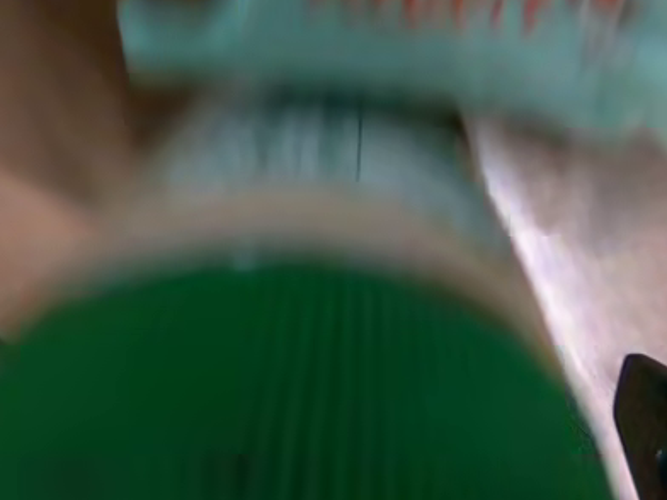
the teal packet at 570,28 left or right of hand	Right.
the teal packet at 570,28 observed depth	6.7 centimetres.
